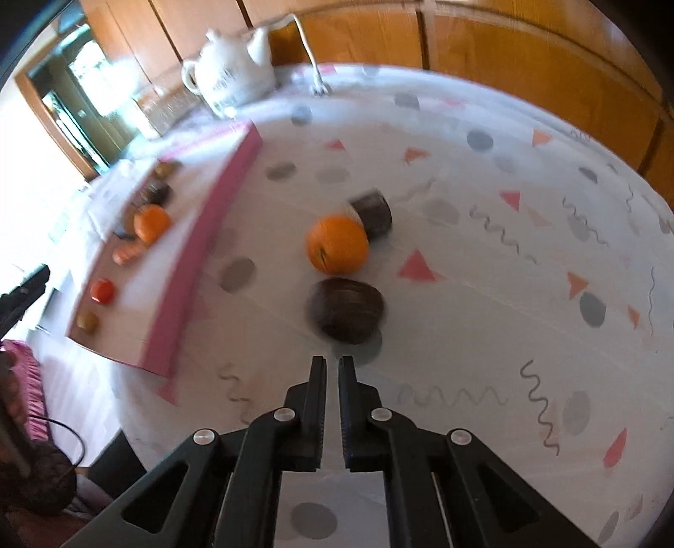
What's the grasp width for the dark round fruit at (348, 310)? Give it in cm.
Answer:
4.2 cm
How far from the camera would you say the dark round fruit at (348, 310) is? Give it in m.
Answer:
0.136 m
